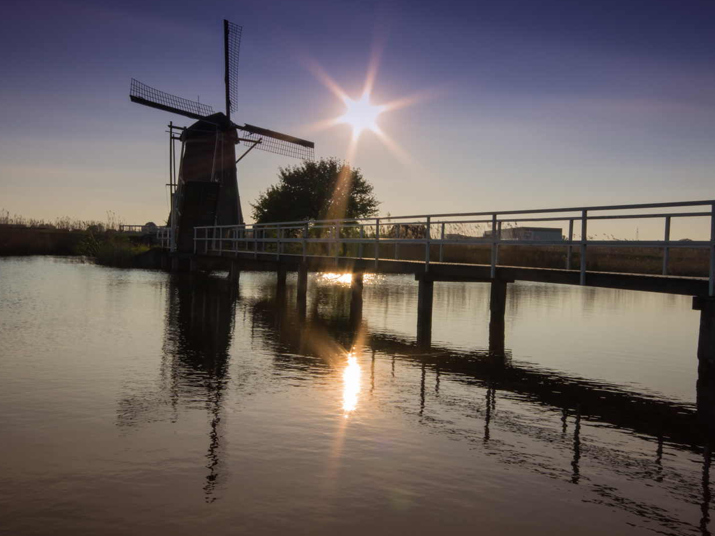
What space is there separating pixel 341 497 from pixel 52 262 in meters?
42.1

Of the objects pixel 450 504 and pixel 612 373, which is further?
pixel 612 373

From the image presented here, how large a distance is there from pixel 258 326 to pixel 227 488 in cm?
1095

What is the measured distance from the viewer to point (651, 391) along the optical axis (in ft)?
32.0

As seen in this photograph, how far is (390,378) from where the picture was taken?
10.3m

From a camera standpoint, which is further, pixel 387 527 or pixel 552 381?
pixel 552 381

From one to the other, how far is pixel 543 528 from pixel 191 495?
109 inches

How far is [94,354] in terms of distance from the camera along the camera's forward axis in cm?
1147

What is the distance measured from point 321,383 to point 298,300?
36.3 feet

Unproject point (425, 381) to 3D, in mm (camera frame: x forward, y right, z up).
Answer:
(10088, 1059, -1770)

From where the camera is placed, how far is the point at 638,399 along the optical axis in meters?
9.17

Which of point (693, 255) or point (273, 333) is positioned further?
point (693, 255)

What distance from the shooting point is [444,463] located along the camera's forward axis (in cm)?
618

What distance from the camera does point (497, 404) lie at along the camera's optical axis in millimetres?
8681

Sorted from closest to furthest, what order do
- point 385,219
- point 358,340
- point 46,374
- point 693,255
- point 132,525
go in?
point 132,525, point 46,374, point 358,340, point 385,219, point 693,255

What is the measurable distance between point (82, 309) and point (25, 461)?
42.0 feet

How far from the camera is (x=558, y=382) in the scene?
33.5 feet

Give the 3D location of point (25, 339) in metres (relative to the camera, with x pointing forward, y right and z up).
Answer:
(12.82, -6.45, -1.39)

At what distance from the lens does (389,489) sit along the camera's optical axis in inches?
217

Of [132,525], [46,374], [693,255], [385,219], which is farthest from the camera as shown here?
[693,255]

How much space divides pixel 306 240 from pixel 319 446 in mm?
15148

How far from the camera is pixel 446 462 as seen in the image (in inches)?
244

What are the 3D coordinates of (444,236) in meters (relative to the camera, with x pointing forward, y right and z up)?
(15.66, 2.10, 0.76)
